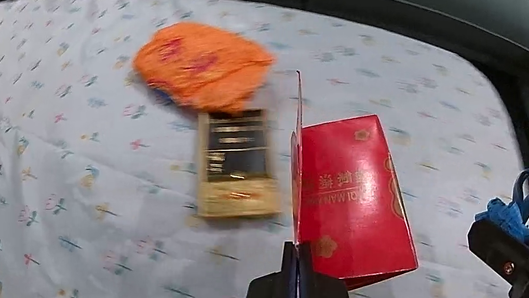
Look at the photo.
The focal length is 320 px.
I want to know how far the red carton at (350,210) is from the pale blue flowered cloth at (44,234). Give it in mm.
The Euclidean distance from the red carton at (350,210) to the pale blue flowered cloth at (44,234) measures 237 mm.
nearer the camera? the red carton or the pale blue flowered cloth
Weighing the red carton against the pale blue flowered cloth for camera distance, the nearer is the red carton.
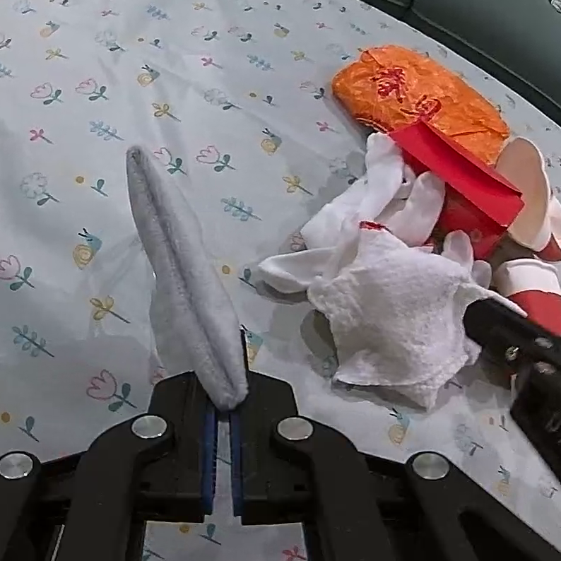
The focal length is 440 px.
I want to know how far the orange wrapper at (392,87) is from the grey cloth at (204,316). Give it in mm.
The Euclidean distance from the orange wrapper at (392,87) to the grey cloth at (204,316) measures 268 mm.
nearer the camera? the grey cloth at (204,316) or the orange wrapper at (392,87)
Weighing the grey cloth at (204,316) against the orange wrapper at (392,87) for camera distance, the nearer is the grey cloth.
